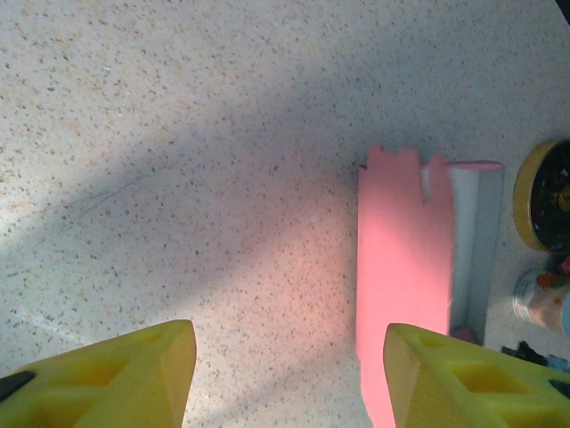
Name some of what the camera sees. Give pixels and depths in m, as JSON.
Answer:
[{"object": "speckled table", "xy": [178, 133], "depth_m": 0.290}]

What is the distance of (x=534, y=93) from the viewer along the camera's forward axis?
44.5cm

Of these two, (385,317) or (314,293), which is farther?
(314,293)

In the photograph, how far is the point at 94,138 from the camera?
0.27 meters

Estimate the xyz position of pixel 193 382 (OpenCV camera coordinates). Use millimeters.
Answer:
(-84, 156, 318)

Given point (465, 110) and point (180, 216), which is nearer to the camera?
point (180, 216)

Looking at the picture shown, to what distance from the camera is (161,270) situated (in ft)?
0.97

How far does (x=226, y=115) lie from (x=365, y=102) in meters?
0.14

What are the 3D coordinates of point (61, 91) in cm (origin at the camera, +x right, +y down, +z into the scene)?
(-16.7, -9.1, 25.6)

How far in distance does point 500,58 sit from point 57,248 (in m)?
0.51

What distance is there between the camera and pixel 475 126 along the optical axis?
0.41 m

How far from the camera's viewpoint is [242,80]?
1.001 ft

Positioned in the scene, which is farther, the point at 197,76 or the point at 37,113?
the point at 197,76

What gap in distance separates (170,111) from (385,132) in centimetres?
21.6

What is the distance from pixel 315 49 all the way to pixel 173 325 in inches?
12.17

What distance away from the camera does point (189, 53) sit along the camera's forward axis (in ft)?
0.94

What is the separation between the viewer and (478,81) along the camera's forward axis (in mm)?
407

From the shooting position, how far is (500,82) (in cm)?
42.1
